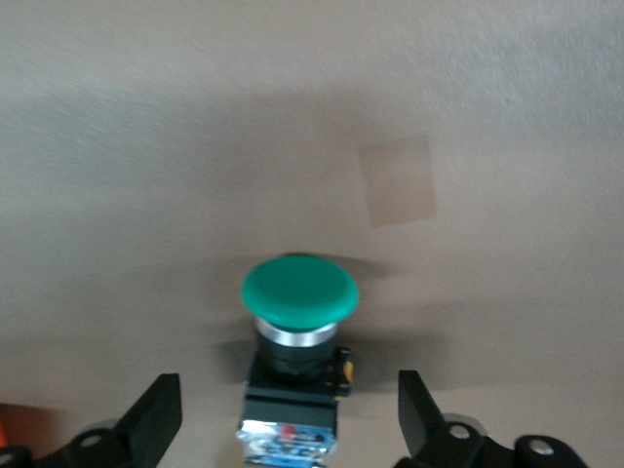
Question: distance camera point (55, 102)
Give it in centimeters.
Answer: 13.3 cm

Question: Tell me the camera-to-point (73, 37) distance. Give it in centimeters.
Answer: 12.5 cm

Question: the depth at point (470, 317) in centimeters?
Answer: 14.8 cm

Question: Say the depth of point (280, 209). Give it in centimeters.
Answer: 14.0 cm

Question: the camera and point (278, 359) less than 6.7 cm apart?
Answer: no

